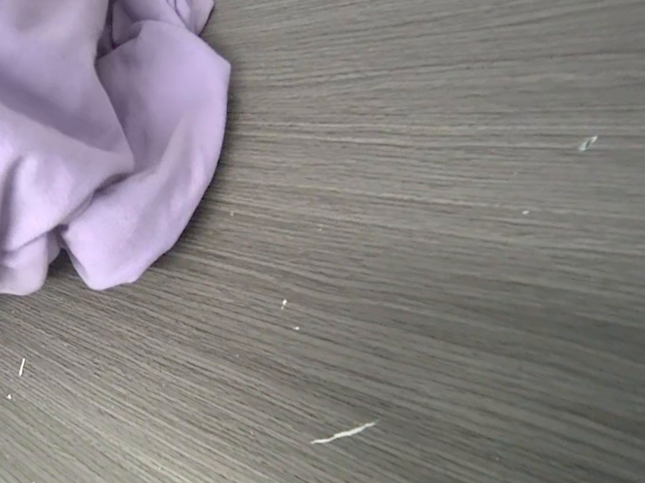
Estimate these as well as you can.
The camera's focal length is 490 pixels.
* **depth to pixel (442,136):** 22.6 centimeters.
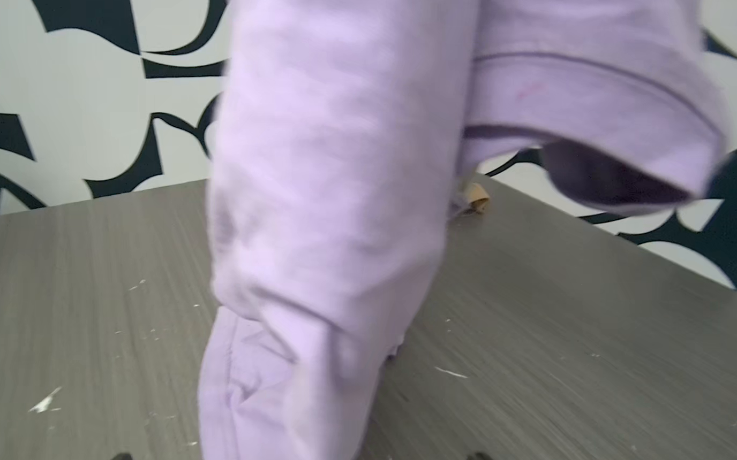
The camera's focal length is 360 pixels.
* **depth to pixel (508,204):** 54.6 centimeters.
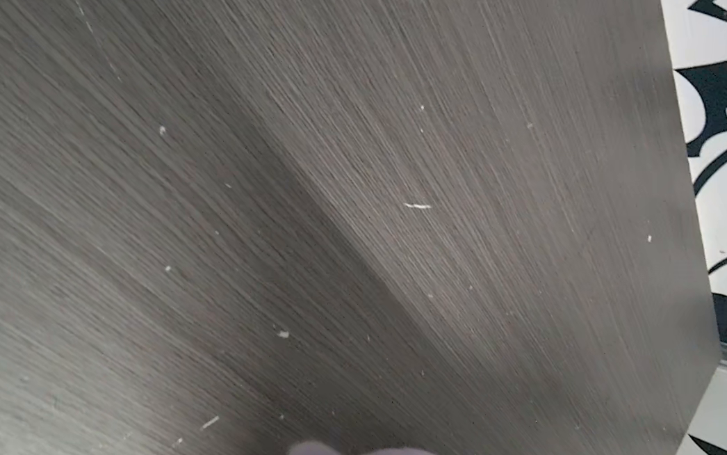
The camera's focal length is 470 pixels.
* **depth to pixel (75,242):** 19.0 centimeters.
